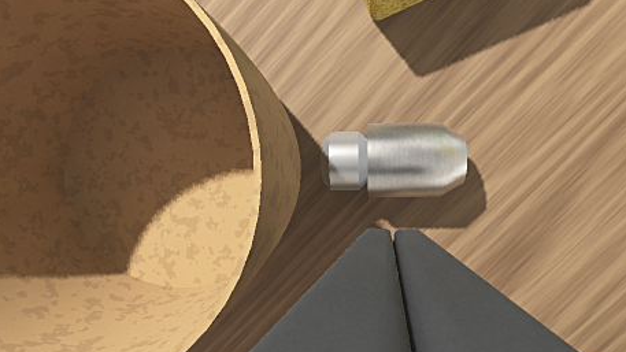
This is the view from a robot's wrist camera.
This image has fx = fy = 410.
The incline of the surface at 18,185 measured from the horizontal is 85°.
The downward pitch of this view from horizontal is 82°.
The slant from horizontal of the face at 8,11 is 87°.
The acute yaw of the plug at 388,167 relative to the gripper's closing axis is 2°.
